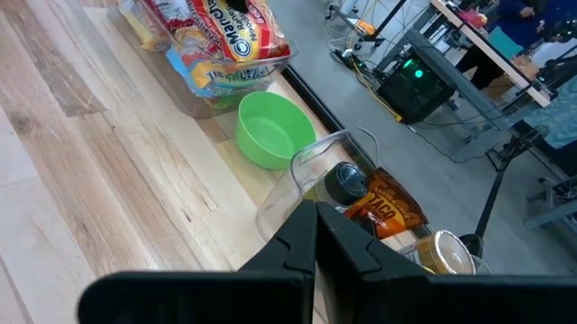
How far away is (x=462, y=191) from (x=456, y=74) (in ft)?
3.511

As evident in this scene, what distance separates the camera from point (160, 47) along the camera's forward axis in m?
0.415

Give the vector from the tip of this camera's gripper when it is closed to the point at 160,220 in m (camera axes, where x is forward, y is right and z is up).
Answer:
(0.187, -0.141, -0.040)

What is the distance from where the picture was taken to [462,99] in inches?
130.49

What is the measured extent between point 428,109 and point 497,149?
153.6 cm

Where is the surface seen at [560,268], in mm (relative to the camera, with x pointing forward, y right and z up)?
(2737, 2557, -1000)

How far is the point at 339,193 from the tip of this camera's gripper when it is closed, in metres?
0.199

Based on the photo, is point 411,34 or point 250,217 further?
point 411,34

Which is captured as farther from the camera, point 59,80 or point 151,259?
point 59,80

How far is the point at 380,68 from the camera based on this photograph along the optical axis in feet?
10.116

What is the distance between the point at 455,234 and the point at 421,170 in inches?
22.70

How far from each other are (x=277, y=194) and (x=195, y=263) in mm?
118

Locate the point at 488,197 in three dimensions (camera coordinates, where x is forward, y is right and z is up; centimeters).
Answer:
(287.3, 197.4, -34.6)

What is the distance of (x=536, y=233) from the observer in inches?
115.62

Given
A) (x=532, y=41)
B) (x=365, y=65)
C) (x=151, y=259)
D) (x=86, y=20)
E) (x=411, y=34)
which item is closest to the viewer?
(x=151, y=259)

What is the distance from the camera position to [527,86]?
2.350 meters

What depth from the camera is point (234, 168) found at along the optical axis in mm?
381

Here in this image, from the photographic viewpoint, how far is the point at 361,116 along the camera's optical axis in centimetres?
252.3

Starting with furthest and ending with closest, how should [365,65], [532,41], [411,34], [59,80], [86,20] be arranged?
[365,65] → [411,34] → [532,41] → [86,20] → [59,80]

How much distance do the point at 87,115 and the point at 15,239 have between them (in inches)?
5.68

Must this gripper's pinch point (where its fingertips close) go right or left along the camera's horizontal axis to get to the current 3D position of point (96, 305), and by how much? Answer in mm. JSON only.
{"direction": "left", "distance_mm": 33}

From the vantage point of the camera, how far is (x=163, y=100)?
38.6cm

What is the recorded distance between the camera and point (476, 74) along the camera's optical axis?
2.909m

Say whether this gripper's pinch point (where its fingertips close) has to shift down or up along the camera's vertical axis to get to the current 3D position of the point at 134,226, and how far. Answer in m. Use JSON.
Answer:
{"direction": "down", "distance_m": 0.043}

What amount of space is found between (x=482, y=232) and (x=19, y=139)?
2.903 meters

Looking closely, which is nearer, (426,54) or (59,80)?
(59,80)

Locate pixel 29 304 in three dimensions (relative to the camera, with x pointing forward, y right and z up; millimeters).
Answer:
(215, -191, -105)
